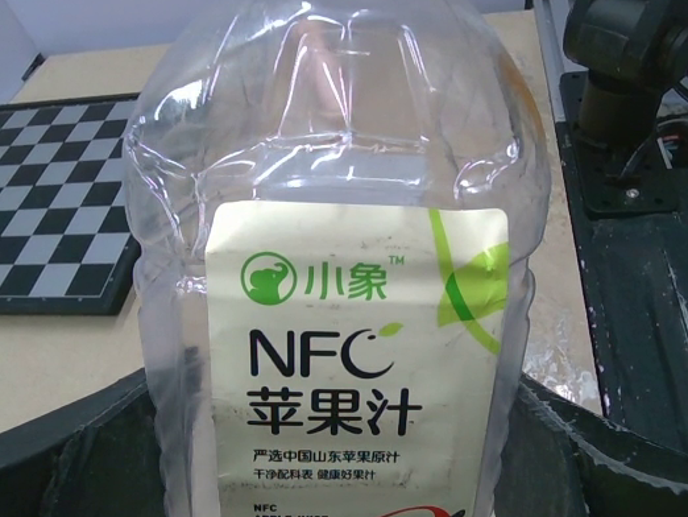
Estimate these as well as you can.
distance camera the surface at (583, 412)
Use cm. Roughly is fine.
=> 10 centimeters
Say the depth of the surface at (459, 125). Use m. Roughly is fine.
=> 0.09 meters
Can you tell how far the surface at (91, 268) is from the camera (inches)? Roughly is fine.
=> 18 inches
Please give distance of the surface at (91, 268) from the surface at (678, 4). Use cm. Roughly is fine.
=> 50 centimeters
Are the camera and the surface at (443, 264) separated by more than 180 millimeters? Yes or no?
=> no
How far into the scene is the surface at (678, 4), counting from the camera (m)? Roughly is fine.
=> 0.34 meters
